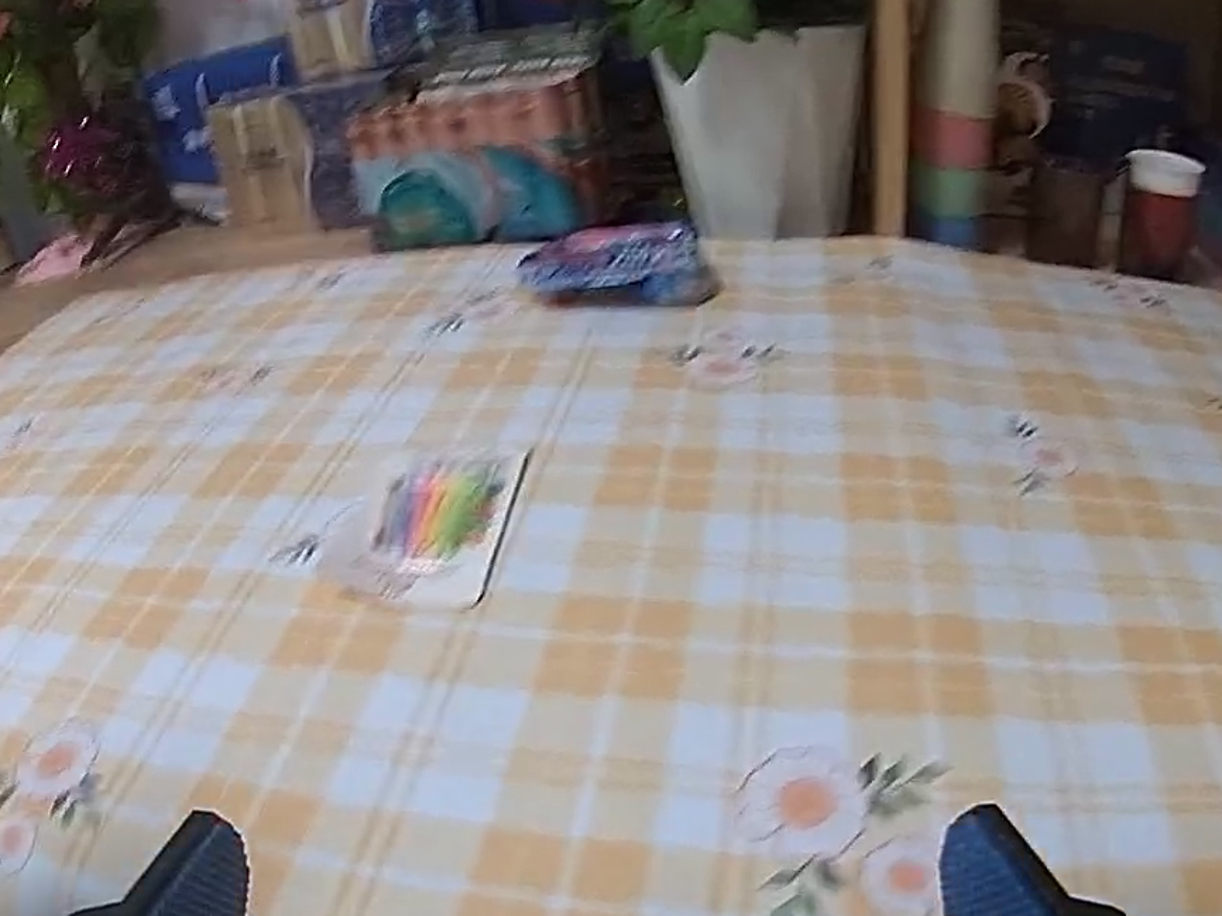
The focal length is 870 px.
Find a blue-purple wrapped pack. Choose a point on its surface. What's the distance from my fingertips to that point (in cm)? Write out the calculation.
Where the fingertips would meet: at (605, 819), depth ≈ 12.9 cm
Blue-purple wrapped pack: at (621, 264), depth ≈ 53.2 cm
Forward = object depth - fingertip depth = 53.2 - 12.9 = 40.3 cm
Right of the fingertips ≈ 1.4 cm
Down from the fingertips ≈ -23.8 cm
Distance = √(forward² + right² + down²) = √(40.3² + 1.4² + (-23.8)²) = 46.8 cm
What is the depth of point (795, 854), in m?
0.233
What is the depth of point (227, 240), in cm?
91.8
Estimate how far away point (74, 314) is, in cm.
71.0
